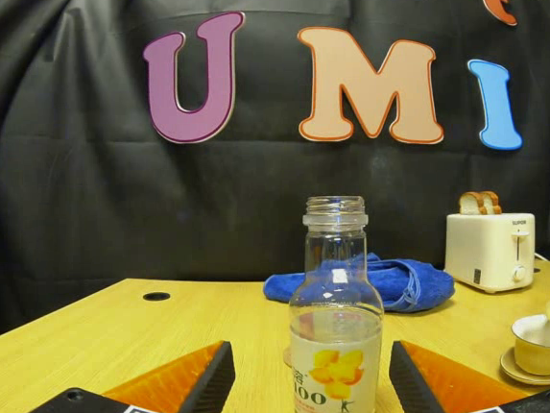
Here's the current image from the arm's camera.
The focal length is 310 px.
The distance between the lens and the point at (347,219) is 7 in.
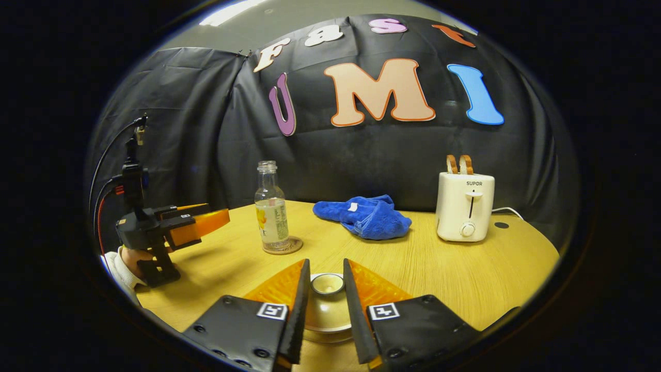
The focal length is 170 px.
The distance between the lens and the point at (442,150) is 18 in.
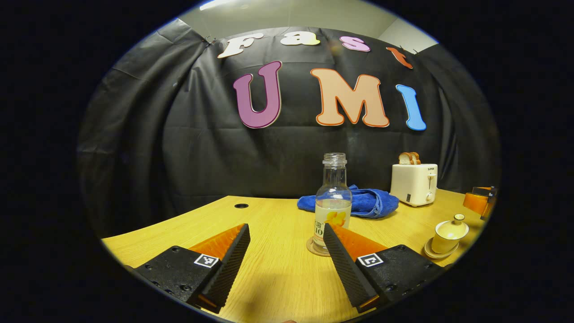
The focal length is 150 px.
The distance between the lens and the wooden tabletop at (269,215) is 16 in.
